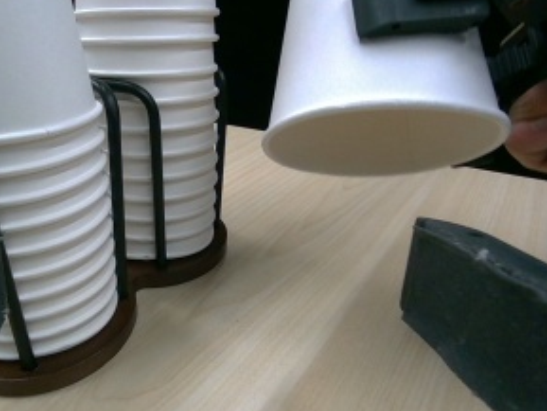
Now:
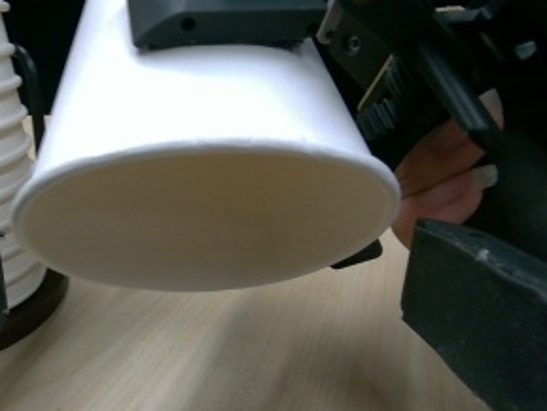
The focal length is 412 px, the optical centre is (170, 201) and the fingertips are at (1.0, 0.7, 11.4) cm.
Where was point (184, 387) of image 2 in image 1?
[328, 318]
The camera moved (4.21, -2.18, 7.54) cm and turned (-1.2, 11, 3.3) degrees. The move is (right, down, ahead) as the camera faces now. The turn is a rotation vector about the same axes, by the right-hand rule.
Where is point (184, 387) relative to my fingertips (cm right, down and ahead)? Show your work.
In image 1: (328, 318)
Lens distortion: small
With the camera's turn undone = (328, 318) rotated by (1.2, -11, -3.3) degrees = (248, 296)
Disparity in y = 296 - 387 = -91 px
Pixels from centre = 296 - 201 = 95 px
Depth = (focal length * move down - pixels from centre * move ahead) / disparity = (412 * (-2.18) - 95 * 7.54) / (-91) = (-898.16 - 716.3) / (-91) = -1614.46 / (-91) = 17.7 cm
Right of the camera = (x - centre x) * depth / focal length = (184 - 170) * 17.7 / 412 = 0.6 cm
Down from the camera = (y - centre y) * depth / focal length = (387 - 201) * 17.7 / 412 = 8.0 cm
From the fingertips = (right, down, depth) - fingertips = (0.6, 8.0, 17.7) - (1.0, 0.7, 11.4) = (-0.4, 7.3, 6.3) cm
Between the fingers? no
